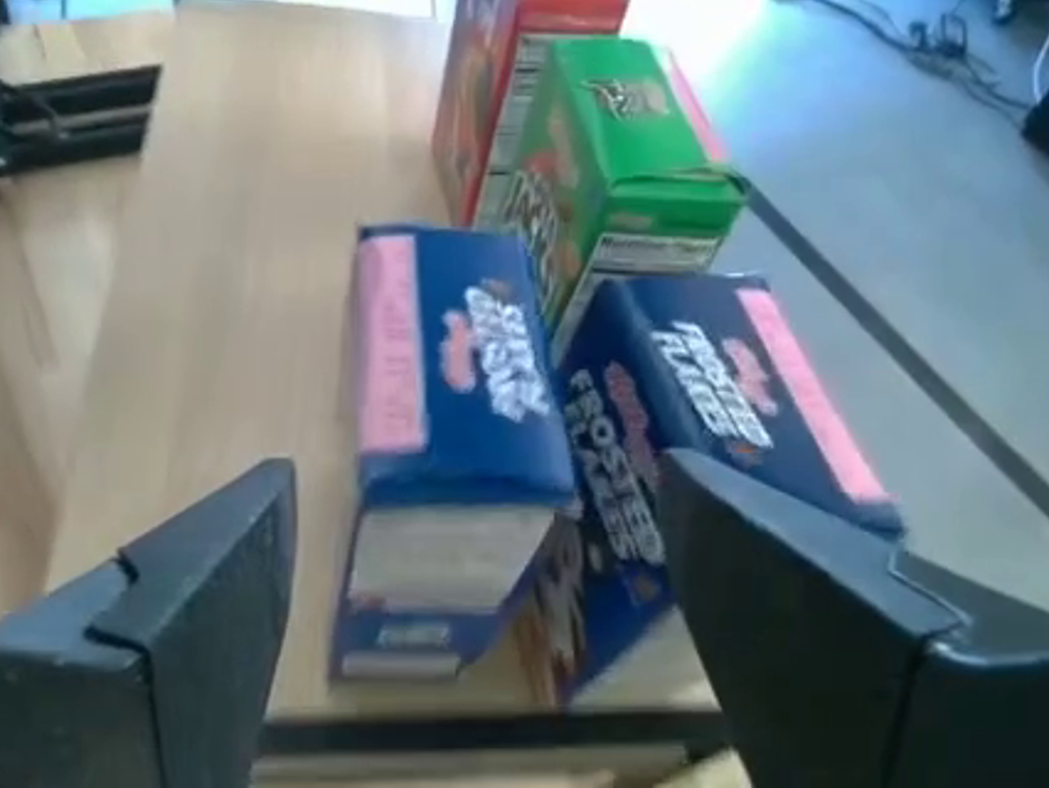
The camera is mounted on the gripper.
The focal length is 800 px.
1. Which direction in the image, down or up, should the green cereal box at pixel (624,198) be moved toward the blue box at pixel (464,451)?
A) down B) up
A
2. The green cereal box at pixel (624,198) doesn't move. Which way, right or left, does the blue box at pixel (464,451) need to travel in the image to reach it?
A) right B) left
A
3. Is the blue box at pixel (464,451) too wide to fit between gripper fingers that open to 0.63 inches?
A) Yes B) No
A
